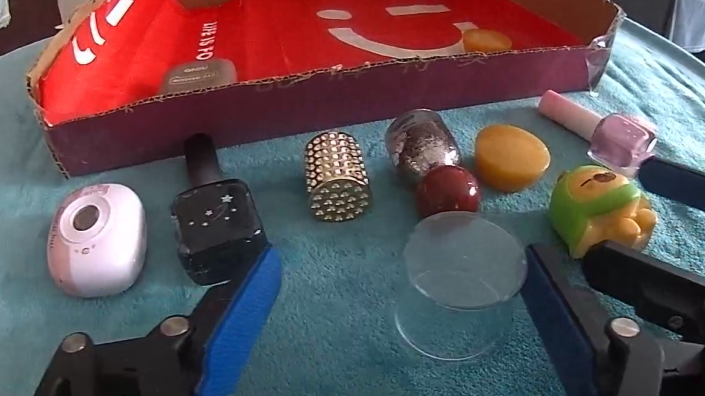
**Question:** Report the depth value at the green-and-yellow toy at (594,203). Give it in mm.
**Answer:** Roughly 131 millimetres.

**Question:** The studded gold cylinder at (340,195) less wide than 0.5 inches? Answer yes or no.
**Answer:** No.

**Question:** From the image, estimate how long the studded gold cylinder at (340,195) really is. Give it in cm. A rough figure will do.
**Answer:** Roughly 4 centimetres.

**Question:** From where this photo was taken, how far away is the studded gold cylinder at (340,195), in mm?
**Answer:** Roughly 148 millimetres.

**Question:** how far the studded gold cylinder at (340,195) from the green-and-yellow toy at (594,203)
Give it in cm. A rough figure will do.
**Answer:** Roughly 10 centimetres.

